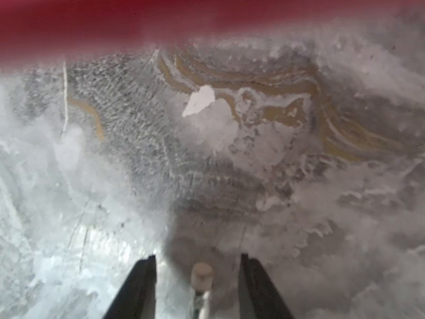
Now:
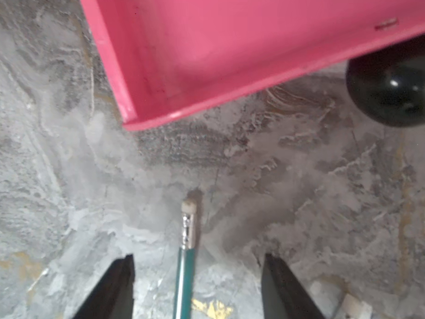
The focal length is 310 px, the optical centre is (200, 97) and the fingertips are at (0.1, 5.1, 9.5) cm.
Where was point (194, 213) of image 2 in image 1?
[210, 288]
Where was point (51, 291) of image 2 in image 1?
out of view
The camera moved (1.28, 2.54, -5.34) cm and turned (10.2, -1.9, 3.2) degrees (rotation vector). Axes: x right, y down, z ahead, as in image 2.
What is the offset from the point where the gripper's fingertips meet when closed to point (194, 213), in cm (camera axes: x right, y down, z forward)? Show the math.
Same point in image 1: (210, 288)
Lens distortion: small
With the camera's turn undone = (210, 288) rotated by (-10.2, 1.9, -3.2) degrees = (236, 374)
Shift in y = 374 - 213 = 161 px
Pixels from centre = 374 - 97 = 277 px
Depth = (focal length * move down - pixels from centre * move ahead) / shift = (310 * 2.54 - 277 * (-5.34)) / 161 = (787.4 - (-1479.18)) / 161 = 2266.58 / 161 = 14.1 cm
Right of the camera ~ -0.3 cm
Down from the camera ~ 4.9 cm
From the fingertips = (right, down, depth) - fingertips = (-0.3, 4.9, 14.1) - (0.1, 5.1, 9.5) = (-0.4, -0.2, 4.6) cm
Between the fingers? no
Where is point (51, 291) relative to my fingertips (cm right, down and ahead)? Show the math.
Same point in image 1: out of view, so can't triangulate
Depth ~ 15.8 cm
Right of the camera ~ -7.6 cm
Down from the camera ~ 9.2 cm
From the fingertips = (right, down, depth) - fingertips = (-7.6, 9.2, 15.8) - (0.1, 5.1, 9.5) = (-7.7, 4.1, 6.3) cm
Between the fingers? no
